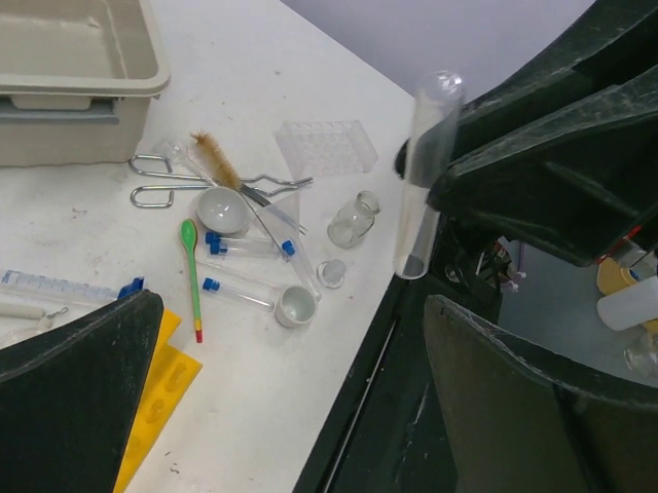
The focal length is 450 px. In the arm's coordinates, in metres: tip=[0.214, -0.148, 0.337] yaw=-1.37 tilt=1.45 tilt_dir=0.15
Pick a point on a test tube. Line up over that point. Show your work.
Test tube: pixel (212, 287)
Where the gripper would land: (164, 442)
Offset right in the image ≈ 0.023 m
Offset up in the image ≈ 0.162 m
Image right, in the arm's axes = (cos(yaw), sin(yaw)) = (cos(-1.37), sin(-1.37)) = (0.199, -0.980)
Image up, in the arm's axes = (-sin(yaw), cos(yaw)) = (0.980, 0.199)
Move = offset right × image right + offset up × image up = 0.023 × (0.199, -0.980) + 0.162 × (0.980, 0.199) = (0.163, 0.010) m
New position = tip + move = (0.214, -0.148) + (0.163, 0.010) = (0.377, -0.138) m
Distance to move = √(0.163² + 0.010²) = 0.163 m
Lined up to begin with (within 0.02 m)? 0.163 ≥ 0.02, so no
